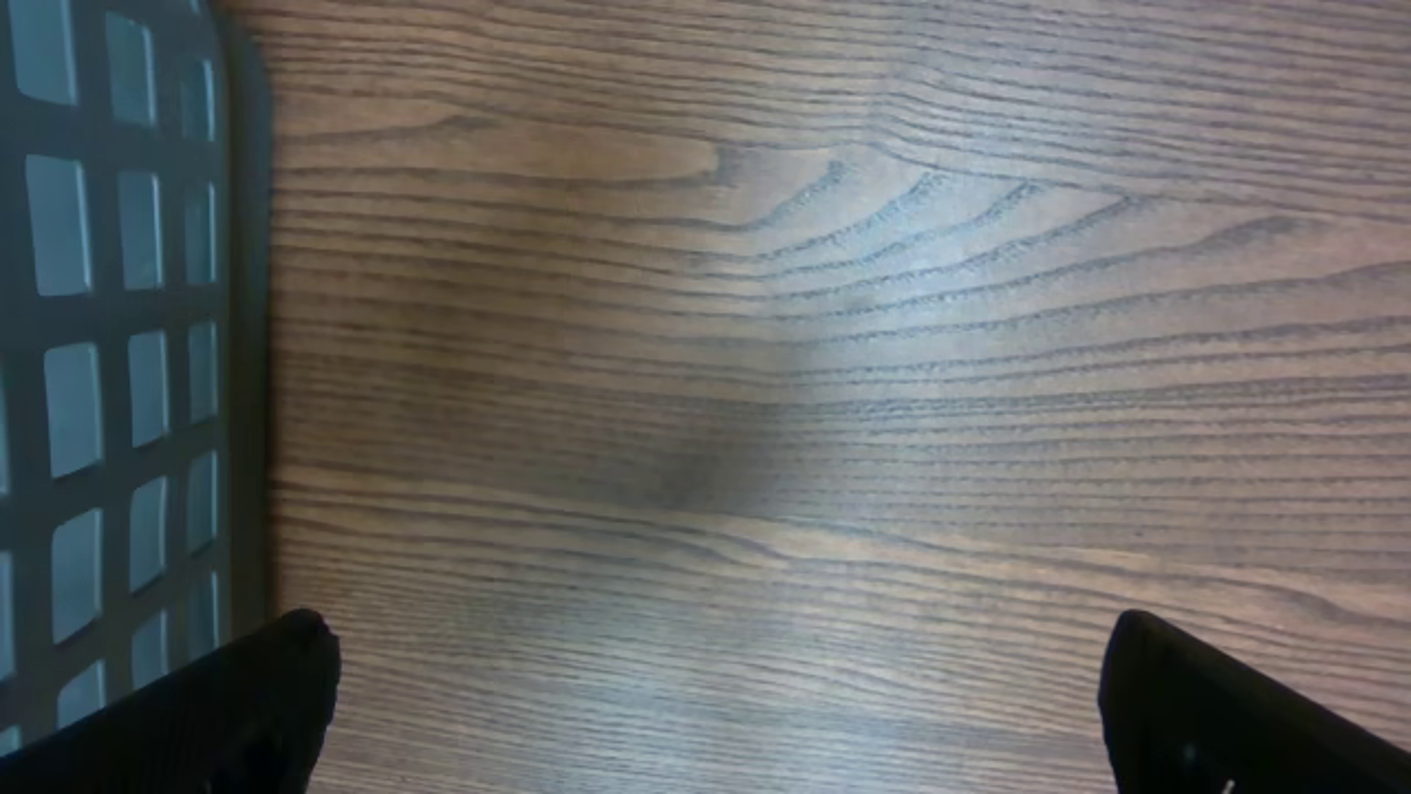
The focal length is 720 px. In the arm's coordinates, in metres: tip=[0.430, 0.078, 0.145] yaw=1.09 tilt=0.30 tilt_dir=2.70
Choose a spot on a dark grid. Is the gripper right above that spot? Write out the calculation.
Dark grid: at (60, 131)
Going straight down, the gripper lands at: (711, 426)
Gap right in the picture ≈ -0.123 m
Gap up in the picture ≈ 0.076 m
Picture right, in the arm's axes = (cos(yaw), sin(yaw)) = (cos(1.09), sin(1.09)) = (0.462, 0.887)
Picture up, in the arm's axes = (-sin(yaw), cos(yaw)) = (-0.887, 0.462)
Move = gap right × picture right + gap up × picture up = -0.123 × (0.462, 0.887) + 0.076 × (-0.887, 0.462) = (-0.124, -0.074) m
Target = tip + move = (0.430, 0.078) + (-0.124, -0.074) = (0.306, 0.004) m
Length of the move = √((-0.124)² + (-0.074)²) = 0.144 m
Lined up (within 0.02 m)? 0.144 ≥ 0.02, so no
